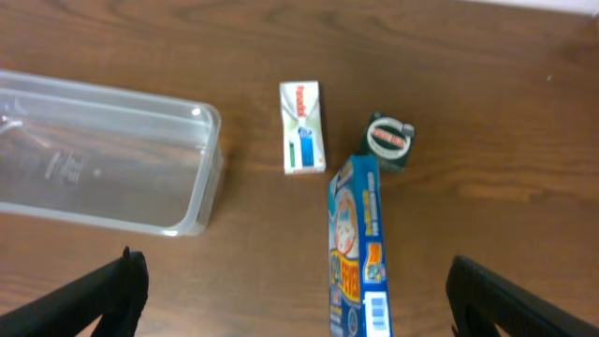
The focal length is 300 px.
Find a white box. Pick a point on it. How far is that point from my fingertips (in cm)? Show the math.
Where the fingertips would meet: at (296, 278), depth ≈ 9.5 cm
White box: at (304, 159), depth ≈ 36.7 cm
Forward = object depth − fingertip depth = 36.7 − 9.5 = 27.2 cm
Right of the fingertips ≈ 1.0 cm
Down from the fingertips ≈ -4.4 cm
Distance = √(forward² + right² + down²) = √(27.2² + 1.0² + (-4.4)²) = 27.6 cm
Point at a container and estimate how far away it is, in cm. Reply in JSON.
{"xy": [110, 158], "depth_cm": 38.4}
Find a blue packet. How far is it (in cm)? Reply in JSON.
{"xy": [360, 315], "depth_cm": 24.7}
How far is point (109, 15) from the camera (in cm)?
45.7
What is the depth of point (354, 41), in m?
0.464
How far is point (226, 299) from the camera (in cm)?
33.8
